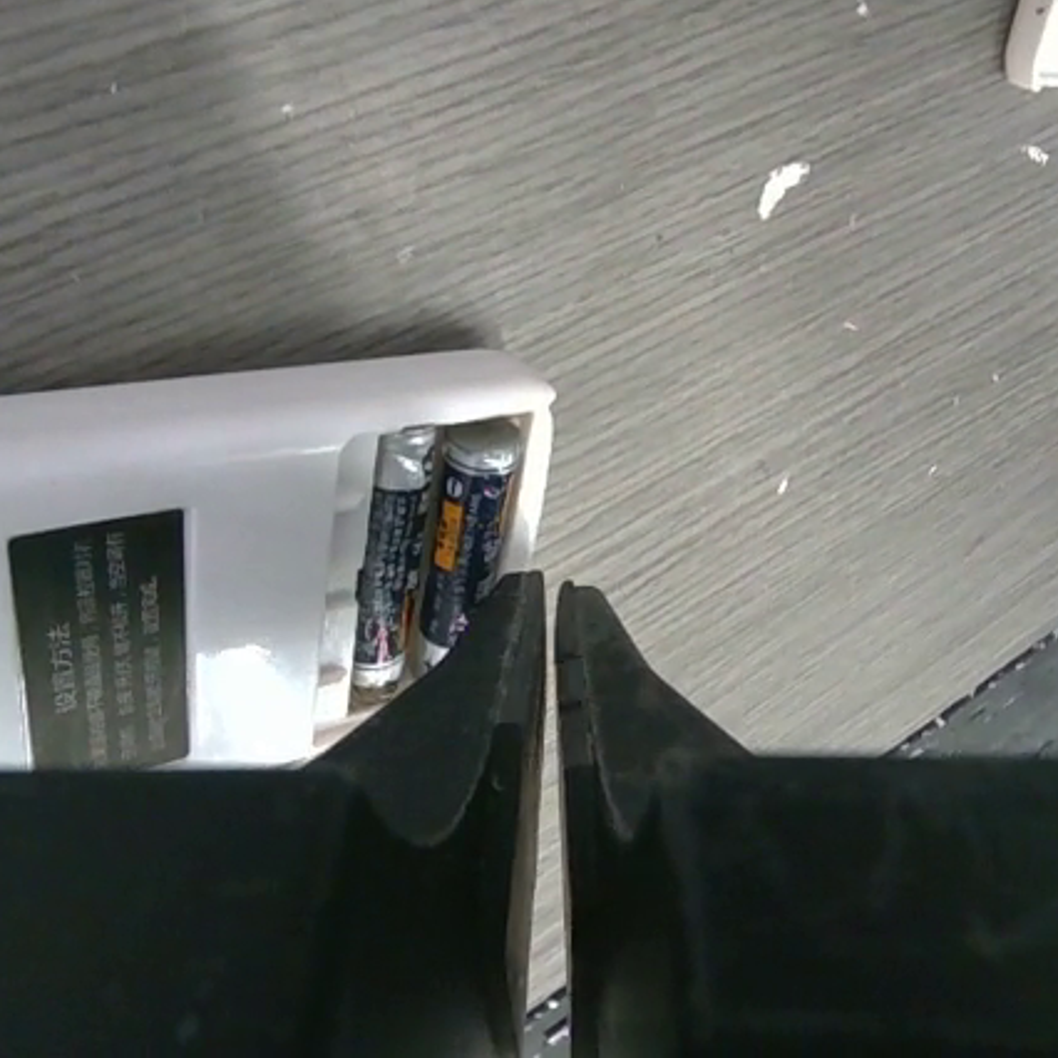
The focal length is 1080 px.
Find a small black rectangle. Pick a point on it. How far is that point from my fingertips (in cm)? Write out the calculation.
Where the fingertips would meet: at (540, 597), depth ≈ 14.9 cm
Small black rectangle: at (93, 572), depth ≈ 11.0 cm
Ahead = object depth − fingertip depth = 11.0 − 14.9 = -3.9 cm
Right of the fingertips ≈ -4.5 cm
Down from the fingertips ≈ -0.7 cm
Total distance = √(ahead² + right² + down²) = √((-3.9)² + (-4.5)² + (-0.7)²) = 6.0 cm
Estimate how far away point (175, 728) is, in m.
0.126
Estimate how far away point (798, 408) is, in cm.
19.6
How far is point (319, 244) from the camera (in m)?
0.126
